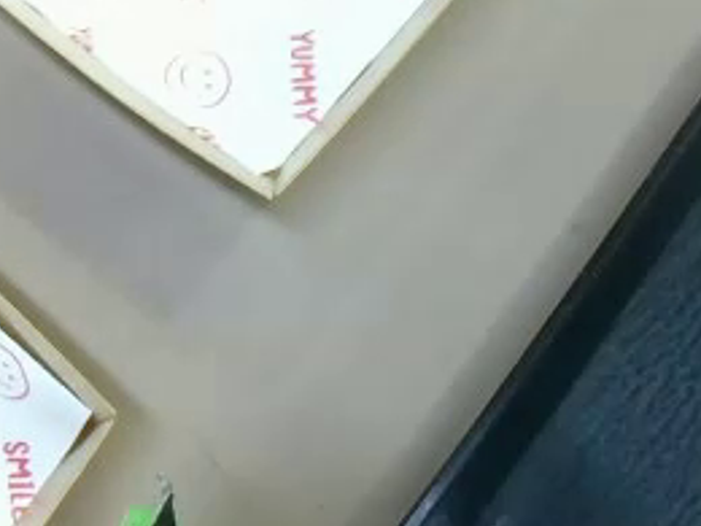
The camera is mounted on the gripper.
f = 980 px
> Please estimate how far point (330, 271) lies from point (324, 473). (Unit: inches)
2.0
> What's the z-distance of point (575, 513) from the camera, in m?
0.241
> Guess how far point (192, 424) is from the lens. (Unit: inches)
9.7
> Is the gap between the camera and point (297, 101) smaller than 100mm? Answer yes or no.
No
